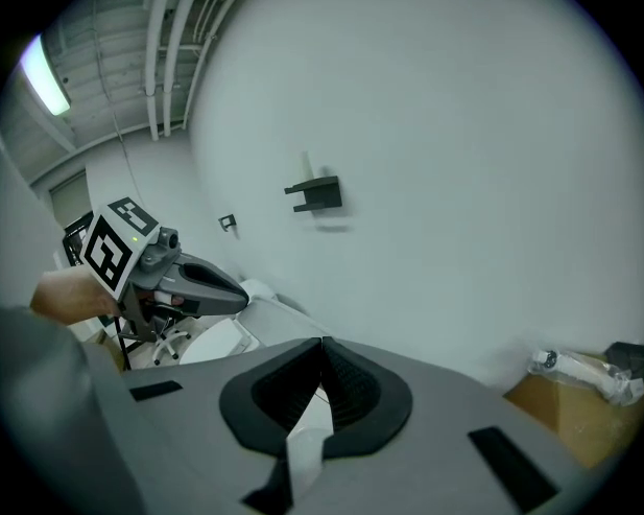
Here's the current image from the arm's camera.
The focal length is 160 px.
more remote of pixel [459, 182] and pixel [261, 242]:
pixel [261, 242]
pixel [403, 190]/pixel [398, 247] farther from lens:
pixel [398, 247]
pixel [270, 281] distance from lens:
1228 millimeters
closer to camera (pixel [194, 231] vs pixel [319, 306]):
pixel [319, 306]
